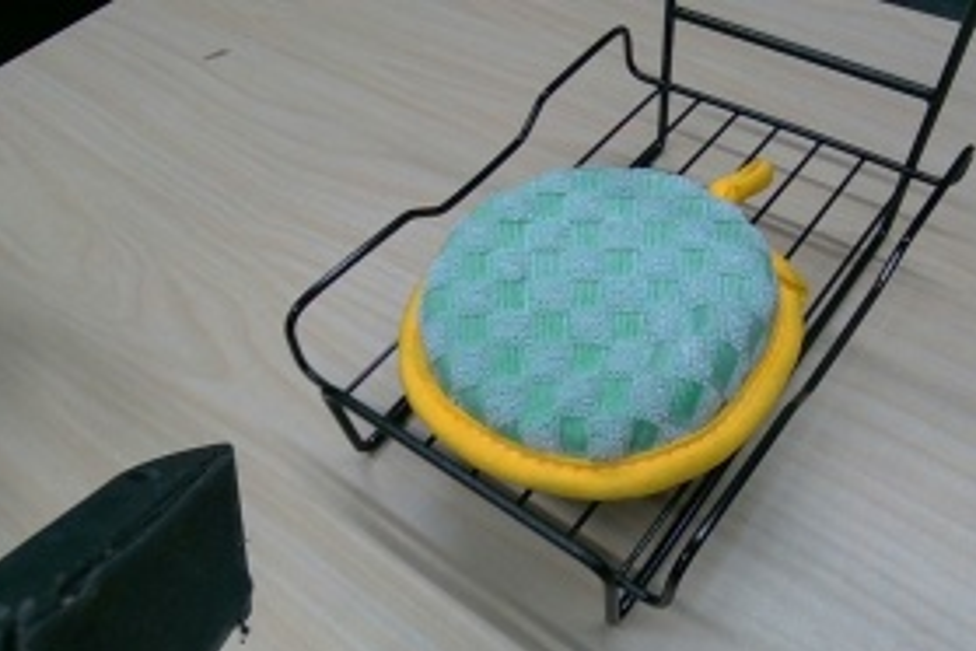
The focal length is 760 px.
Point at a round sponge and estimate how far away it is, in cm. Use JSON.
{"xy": [603, 320], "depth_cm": 20.9}
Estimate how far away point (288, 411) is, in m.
0.283
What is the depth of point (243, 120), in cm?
38.5
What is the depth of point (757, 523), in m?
0.242
